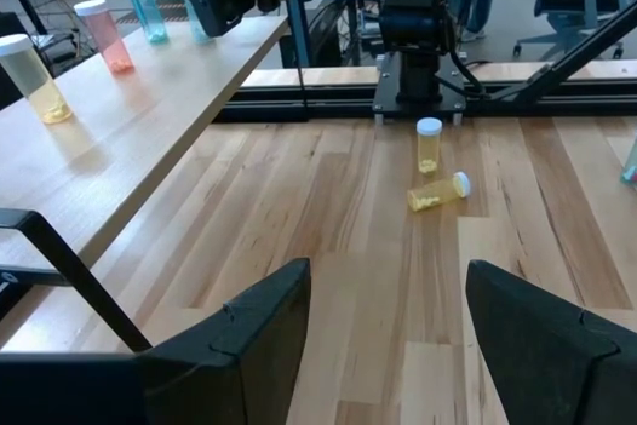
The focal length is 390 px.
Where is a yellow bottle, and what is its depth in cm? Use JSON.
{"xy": [429, 124], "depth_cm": 41.7}
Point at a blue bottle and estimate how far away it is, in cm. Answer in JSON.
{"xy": [149, 18], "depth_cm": 42.7}
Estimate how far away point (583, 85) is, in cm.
52.6
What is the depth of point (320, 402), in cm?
26.7
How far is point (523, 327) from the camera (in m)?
0.078
